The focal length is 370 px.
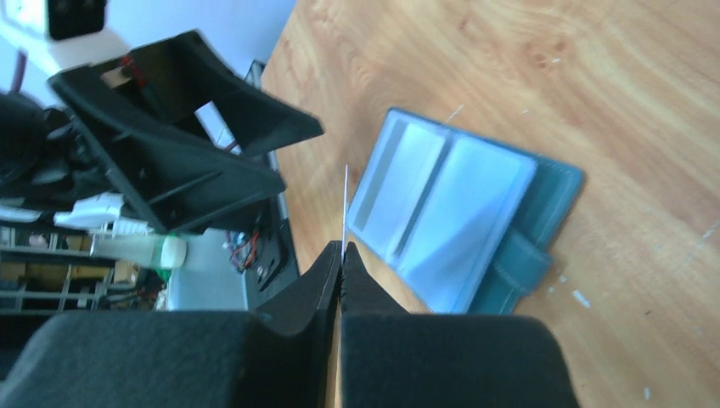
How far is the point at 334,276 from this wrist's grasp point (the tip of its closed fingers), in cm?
4.6

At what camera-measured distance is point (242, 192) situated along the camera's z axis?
21.0 centimetres

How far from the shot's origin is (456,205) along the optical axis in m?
0.204

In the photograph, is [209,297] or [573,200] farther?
[209,297]

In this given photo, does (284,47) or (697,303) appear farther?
(284,47)

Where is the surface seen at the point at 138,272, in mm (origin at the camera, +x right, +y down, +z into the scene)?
(-2046, 660, 3406)

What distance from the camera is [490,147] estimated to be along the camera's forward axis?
0.192 m

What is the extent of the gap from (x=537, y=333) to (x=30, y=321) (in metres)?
5.399

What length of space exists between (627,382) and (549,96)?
0.433 ft

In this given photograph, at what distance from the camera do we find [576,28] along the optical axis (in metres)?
0.181

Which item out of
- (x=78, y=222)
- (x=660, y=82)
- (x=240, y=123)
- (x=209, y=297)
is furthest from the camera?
(x=209, y=297)

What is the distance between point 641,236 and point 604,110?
0.059 meters

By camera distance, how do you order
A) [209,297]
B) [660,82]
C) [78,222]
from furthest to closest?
[209,297], [78,222], [660,82]

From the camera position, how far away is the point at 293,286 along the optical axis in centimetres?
9.6

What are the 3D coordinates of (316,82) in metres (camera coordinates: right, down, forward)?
(-0.046, -0.136, 0.416)

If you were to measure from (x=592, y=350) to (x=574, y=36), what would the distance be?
0.148 metres

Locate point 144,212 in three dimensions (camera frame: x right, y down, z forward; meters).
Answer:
(-0.123, 0.006, 0.211)

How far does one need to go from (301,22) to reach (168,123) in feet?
1.040

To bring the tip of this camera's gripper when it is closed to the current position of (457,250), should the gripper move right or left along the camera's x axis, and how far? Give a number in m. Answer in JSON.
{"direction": "right", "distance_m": 0.060}

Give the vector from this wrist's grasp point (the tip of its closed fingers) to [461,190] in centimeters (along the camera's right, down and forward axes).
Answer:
(6.4, -2.6, 5.5)

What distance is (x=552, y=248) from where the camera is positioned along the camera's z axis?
17.1 centimetres

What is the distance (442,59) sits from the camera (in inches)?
10.09

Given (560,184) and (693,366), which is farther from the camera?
(560,184)

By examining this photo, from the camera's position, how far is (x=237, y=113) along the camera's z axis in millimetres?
273

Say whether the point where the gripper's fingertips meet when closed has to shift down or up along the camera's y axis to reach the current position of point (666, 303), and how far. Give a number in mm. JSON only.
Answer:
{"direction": "down", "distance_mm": 18}

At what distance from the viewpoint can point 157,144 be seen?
195 mm

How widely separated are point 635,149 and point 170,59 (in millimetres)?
275
